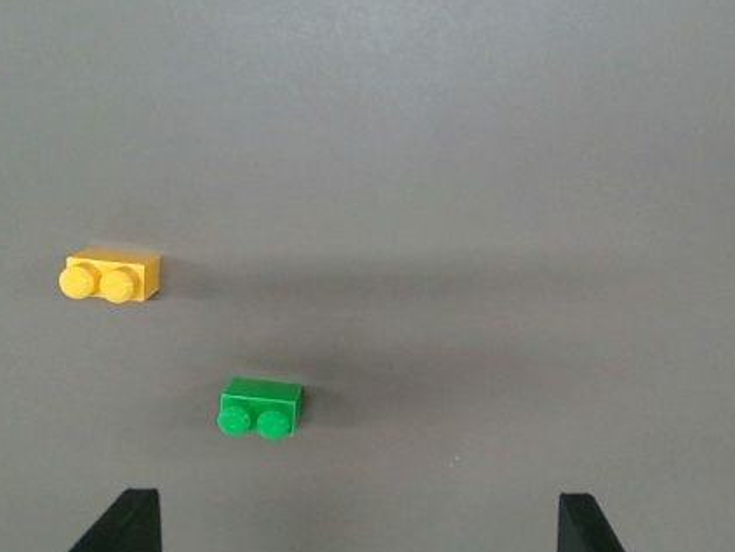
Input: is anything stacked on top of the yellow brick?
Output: no, nothing is on top of the yellow brick.
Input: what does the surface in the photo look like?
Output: it's a plain, smooth grey surface.
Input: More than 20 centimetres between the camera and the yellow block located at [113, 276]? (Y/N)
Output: Y
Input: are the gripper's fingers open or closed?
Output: they're open, with a wide gap between them.
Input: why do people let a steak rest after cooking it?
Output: resting helps the meat hold on to its juices when you cut it.
